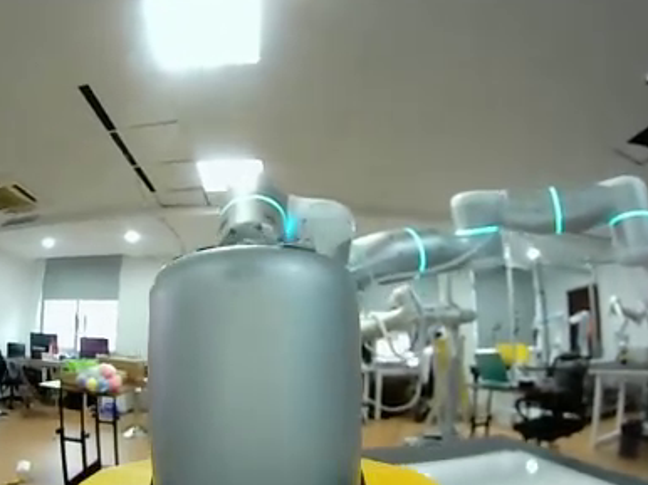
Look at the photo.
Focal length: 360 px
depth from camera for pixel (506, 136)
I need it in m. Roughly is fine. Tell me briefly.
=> 2.7 metres.
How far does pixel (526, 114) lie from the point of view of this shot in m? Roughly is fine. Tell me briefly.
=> Roughly 2.4 metres.
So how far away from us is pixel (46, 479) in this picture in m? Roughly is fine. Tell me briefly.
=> Pixel (46, 479) sits about 1.4 metres away.
